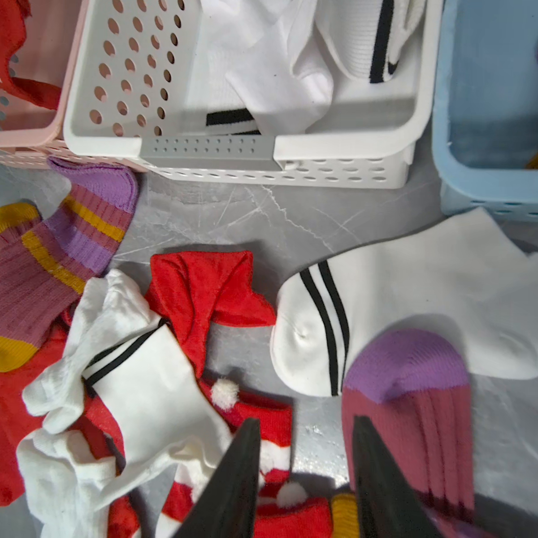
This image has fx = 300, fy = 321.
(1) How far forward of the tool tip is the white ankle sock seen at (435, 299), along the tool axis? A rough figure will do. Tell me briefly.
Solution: About 4 in along the axis.
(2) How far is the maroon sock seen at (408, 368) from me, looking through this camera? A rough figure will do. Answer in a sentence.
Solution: The camera is 7 in from the maroon sock seen at (408, 368).
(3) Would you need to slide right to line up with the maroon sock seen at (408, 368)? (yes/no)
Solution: Yes
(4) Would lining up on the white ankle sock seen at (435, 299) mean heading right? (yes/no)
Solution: Yes
